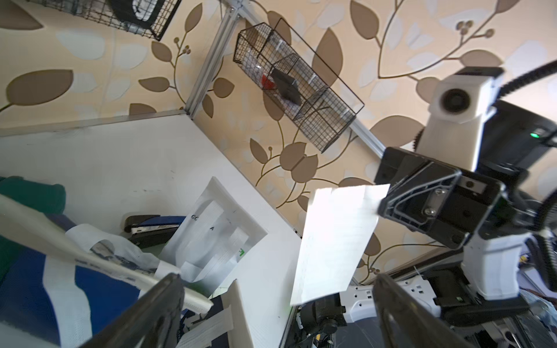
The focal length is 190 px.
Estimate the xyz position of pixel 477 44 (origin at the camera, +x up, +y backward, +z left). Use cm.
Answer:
(29.2, -46.9, -48.1)

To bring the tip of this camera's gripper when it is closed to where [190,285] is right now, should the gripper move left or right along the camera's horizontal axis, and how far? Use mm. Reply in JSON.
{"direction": "left", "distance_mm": 151}

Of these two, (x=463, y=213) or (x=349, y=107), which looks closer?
(x=463, y=213)

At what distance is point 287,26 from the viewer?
603 mm

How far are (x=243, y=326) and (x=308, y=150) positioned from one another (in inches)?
22.55

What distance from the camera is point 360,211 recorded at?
0.571 ft

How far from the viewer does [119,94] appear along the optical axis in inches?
21.20

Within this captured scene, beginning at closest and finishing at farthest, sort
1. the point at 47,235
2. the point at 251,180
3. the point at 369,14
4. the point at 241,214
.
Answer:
the point at 47,235, the point at 241,214, the point at 369,14, the point at 251,180

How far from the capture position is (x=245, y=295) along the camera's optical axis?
485 mm

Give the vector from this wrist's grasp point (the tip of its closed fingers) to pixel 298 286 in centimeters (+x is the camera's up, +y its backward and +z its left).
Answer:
(-6.0, -10.7, -2.1)

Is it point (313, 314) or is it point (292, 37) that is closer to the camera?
point (313, 314)

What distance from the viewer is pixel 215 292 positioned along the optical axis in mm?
445

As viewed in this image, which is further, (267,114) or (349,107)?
(267,114)

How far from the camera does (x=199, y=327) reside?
0.892 feet

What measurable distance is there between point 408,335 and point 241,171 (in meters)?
0.806

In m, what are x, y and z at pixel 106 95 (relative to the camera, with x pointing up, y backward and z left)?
(0.193, -0.512, 0.453)

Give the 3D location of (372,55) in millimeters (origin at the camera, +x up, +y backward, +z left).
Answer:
(313, -551, -268)

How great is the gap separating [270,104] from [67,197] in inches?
22.89

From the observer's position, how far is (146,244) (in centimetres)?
40.9

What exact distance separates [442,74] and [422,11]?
0.506ft

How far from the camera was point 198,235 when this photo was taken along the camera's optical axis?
318 millimetres

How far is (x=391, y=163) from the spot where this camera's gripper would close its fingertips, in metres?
0.206

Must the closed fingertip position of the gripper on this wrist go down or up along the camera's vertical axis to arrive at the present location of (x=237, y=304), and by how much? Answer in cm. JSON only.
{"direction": "down", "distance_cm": 9.3}

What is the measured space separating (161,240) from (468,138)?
1.754 feet

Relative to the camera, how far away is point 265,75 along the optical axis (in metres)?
0.549

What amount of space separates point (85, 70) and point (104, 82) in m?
0.050

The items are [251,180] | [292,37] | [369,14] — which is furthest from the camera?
[251,180]
